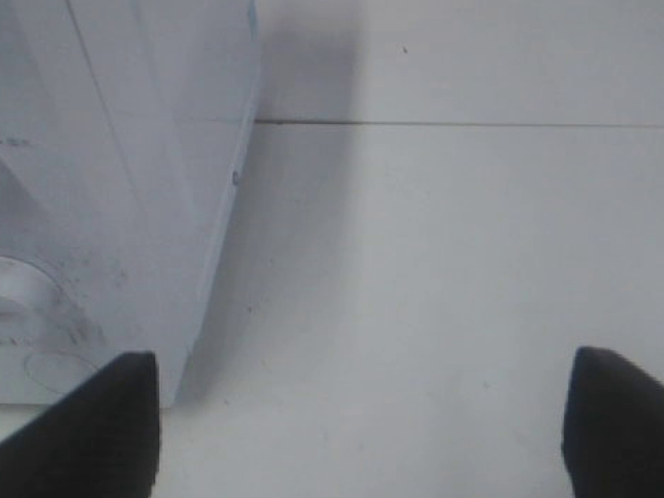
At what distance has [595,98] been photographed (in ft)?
1.815

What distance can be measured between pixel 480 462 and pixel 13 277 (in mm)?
227

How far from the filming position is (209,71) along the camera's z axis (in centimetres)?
41.4

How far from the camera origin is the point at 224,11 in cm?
45.2

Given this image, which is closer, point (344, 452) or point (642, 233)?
point (344, 452)

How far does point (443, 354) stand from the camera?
393 mm

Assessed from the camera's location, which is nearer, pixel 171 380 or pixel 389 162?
pixel 171 380

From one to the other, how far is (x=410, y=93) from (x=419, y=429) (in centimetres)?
30.1

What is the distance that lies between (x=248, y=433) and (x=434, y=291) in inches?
5.43

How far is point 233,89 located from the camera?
1.562 ft

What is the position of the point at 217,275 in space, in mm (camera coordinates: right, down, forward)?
(-71, 17, 444)

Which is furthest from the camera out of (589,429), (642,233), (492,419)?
(642,233)

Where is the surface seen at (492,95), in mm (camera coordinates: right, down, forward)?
(131, -125, 562)

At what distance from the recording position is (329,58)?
0.609 m

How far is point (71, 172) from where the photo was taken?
25.2cm

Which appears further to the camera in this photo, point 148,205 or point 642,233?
point 642,233

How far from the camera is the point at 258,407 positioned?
377 mm

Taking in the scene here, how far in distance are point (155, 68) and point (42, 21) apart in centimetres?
9.9

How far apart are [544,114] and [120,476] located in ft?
1.638

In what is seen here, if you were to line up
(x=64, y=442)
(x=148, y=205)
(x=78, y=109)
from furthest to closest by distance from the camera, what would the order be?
1. (x=148, y=205)
2. (x=78, y=109)
3. (x=64, y=442)

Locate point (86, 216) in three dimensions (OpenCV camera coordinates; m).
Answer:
(-0.091, -0.012, 0.266)

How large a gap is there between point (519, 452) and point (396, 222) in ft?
0.568

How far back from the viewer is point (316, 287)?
17.01 inches
